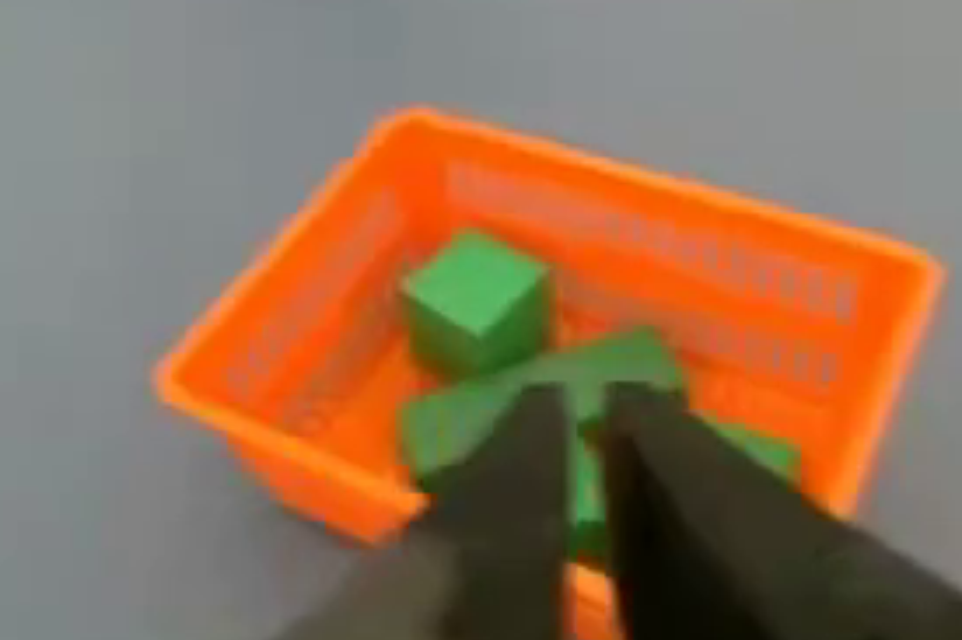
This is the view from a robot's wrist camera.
Question: quick one: does the green block at (477, 295) move right or left to get to the orange plastic lattice-walled tray at (788, 299)?
Answer: right

Question: Is the green block at (477, 295) narrow enough to fit in a gripper that opens to 2 centimeters? Reply YES or NO.
Answer: NO

